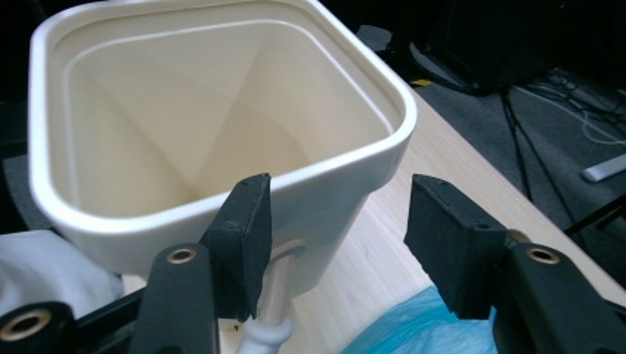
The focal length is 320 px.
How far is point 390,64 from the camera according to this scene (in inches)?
70.94

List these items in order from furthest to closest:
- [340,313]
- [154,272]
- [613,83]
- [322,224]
[613,83], [340,313], [322,224], [154,272]

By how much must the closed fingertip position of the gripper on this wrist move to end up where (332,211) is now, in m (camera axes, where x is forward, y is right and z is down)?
(0.075, 0.003, 0.014)

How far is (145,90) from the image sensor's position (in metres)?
0.24

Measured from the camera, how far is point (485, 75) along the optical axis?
1690mm

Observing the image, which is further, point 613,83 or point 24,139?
point 613,83

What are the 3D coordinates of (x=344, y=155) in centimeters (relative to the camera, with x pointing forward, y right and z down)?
(13.9, 1.4, -0.9)

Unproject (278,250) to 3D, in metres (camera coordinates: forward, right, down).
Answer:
(0.184, -0.019, 0.042)

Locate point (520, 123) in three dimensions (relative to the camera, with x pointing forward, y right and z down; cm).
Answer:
(167.5, 109.5, -28.1)

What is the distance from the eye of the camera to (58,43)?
0.599ft

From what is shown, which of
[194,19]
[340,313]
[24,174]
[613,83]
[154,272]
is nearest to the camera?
[154,272]

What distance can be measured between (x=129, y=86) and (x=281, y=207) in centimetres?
16.9

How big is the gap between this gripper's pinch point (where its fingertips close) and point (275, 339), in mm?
109

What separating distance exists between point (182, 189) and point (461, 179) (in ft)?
1.47

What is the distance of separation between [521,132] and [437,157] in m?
1.37

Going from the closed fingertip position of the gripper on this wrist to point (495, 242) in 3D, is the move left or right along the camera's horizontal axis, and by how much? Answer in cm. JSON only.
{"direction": "right", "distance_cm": 3.2}

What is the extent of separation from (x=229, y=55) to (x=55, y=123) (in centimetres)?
13.6

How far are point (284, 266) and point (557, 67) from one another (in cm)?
249.3

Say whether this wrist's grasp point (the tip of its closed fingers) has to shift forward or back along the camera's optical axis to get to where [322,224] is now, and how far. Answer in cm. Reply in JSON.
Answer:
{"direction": "forward", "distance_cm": 8.3}

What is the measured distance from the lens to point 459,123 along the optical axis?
1.62 meters

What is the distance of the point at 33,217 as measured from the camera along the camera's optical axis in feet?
3.48

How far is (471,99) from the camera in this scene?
175.5 cm

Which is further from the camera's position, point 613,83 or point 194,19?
point 613,83

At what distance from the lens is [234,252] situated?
6.9 centimetres

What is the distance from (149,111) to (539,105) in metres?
2.12

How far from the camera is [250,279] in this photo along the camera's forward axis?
0.242 ft

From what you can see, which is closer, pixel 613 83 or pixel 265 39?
pixel 265 39
